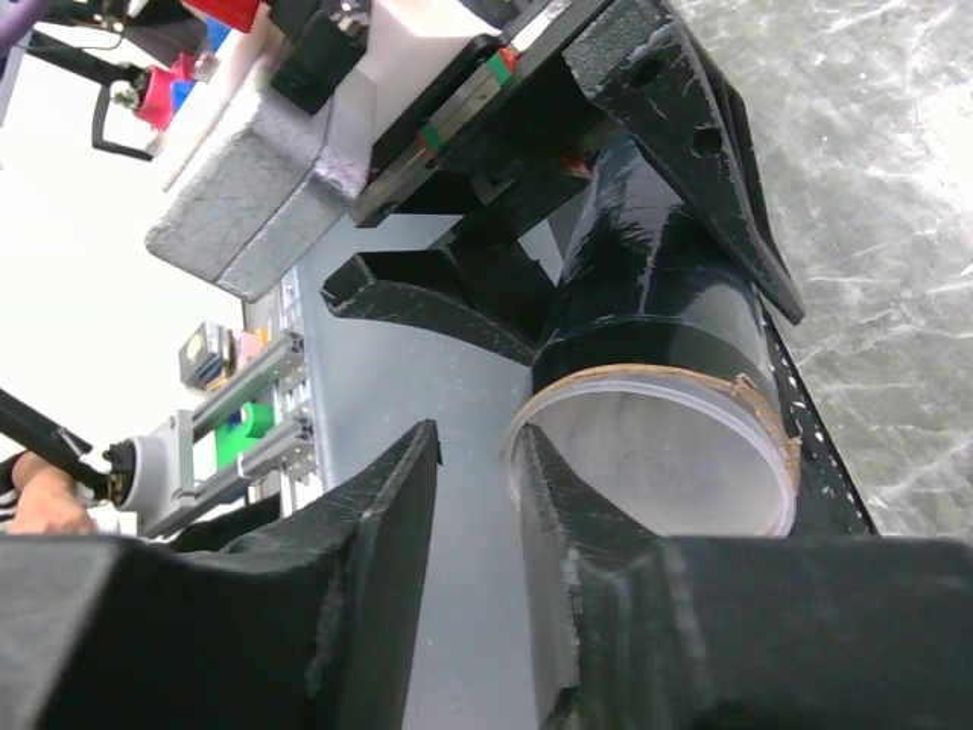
the black tube at (649,292) left-right offset relative to the gripper: right 4 cm
the black tube at (649,292) along-axis distance ahead of gripper: 3 cm
